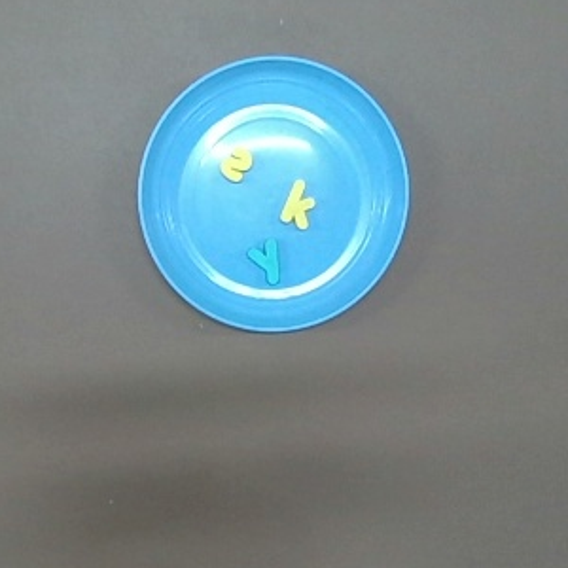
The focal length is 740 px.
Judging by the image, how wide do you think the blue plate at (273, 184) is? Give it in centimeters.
19.7 centimeters
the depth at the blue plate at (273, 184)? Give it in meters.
0.550 meters
